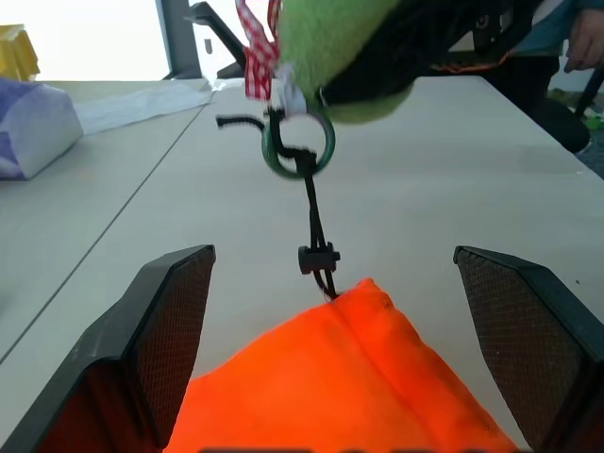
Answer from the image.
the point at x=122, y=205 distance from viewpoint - 0.300 meters
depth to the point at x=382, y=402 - 0.159 meters
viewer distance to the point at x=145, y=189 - 0.320 meters
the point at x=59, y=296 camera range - 0.221 meters
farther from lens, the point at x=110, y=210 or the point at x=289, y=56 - The point at x=110, y=210
